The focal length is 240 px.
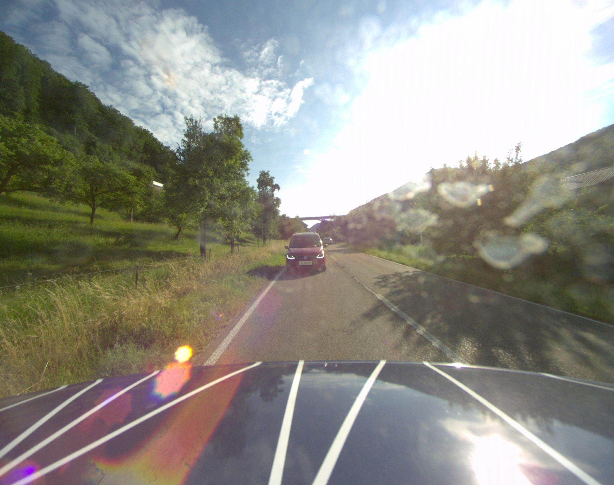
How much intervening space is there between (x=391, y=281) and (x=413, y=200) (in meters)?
7.26

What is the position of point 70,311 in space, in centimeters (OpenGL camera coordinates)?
(-500, -147, -502)

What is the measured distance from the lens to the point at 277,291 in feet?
24.8

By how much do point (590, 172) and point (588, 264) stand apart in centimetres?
2036

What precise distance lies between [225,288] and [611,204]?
31.3m

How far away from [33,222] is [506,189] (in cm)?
2647

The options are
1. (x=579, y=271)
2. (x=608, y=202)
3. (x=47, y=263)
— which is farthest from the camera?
(x=608, y=202)

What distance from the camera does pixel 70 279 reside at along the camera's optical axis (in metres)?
8.73

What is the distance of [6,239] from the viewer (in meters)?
10.1

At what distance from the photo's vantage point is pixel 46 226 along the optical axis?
43.6 feet

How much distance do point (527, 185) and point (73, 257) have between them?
857 inches

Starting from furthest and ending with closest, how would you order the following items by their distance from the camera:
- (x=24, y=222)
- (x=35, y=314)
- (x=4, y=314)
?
(x=24, y=222), (x=4, y=314), (x=35, y=314)

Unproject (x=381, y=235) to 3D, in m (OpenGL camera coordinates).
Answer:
(10.23, 0.98, -33.48)

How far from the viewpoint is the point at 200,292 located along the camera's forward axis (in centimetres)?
701

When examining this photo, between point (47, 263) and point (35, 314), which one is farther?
point (47, 263)

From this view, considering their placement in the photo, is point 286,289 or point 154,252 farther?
point 154,252

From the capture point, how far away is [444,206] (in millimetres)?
11614

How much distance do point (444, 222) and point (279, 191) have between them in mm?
23517

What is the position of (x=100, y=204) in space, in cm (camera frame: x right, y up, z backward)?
(-1657, 304, -1904)

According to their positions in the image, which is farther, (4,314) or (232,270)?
(232,270)

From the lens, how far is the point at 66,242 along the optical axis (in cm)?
1160

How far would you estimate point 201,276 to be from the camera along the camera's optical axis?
8.51m

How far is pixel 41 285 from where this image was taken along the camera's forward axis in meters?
7.84
